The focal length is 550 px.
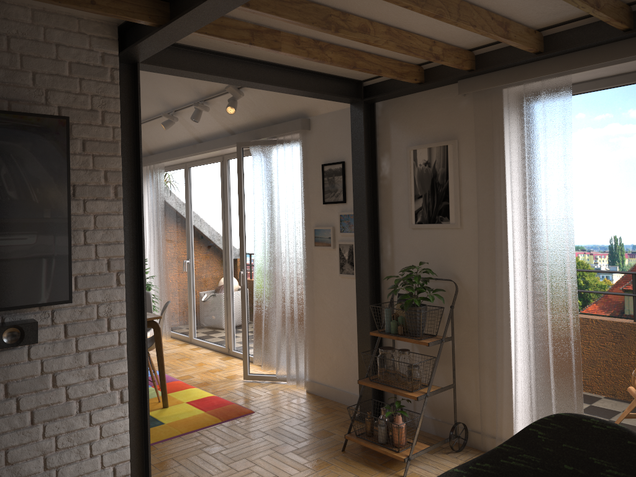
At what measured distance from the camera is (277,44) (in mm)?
2849

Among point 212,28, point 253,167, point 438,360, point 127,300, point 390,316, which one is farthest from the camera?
point 253,167

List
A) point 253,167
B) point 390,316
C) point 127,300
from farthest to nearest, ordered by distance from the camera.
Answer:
1. point 253,167
2. point 390,316
3. point 127,300

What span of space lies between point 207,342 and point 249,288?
1.72 meters

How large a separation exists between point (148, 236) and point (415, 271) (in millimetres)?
4297

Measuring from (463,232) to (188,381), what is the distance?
3.07 m

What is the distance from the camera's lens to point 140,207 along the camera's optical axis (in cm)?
289

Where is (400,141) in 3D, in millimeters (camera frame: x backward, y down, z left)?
(-3964, -527, -593)

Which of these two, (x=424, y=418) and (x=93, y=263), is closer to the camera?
(x=93, y=263)

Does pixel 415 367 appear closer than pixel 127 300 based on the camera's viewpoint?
No

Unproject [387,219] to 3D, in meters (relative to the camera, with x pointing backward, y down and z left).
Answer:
(-4.07, 0.03, -0.51)

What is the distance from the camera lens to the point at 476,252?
11.5 feet

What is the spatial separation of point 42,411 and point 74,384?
0.55 feet

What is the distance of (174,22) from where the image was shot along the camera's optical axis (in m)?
2.32

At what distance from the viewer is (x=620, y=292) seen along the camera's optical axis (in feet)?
10.1

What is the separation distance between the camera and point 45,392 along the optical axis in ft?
8.06

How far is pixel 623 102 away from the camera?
3053 millimetres

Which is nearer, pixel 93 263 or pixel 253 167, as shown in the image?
pixel 93 263

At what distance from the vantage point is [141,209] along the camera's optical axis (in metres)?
2.88

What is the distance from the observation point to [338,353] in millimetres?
4501

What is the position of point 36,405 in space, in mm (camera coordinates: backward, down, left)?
(-2432, 840, 1242)

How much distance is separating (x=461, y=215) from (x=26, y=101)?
2558mm

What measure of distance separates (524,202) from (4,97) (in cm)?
275
